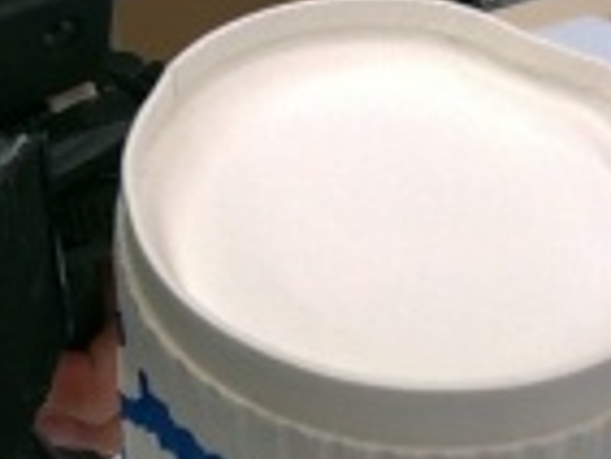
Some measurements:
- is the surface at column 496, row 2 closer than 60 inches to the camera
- no
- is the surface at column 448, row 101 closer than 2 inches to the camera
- no
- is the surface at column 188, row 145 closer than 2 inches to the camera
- no
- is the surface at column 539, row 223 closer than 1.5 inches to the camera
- no
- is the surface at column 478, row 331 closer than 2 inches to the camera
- no
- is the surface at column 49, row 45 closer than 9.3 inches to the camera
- yes
